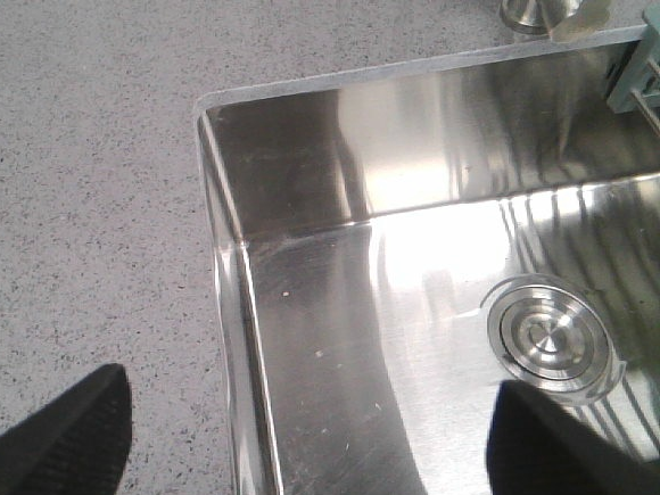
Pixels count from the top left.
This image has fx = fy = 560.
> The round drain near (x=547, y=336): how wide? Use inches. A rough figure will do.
4 inches
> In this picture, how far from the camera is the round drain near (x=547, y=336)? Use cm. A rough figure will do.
52 centimetres
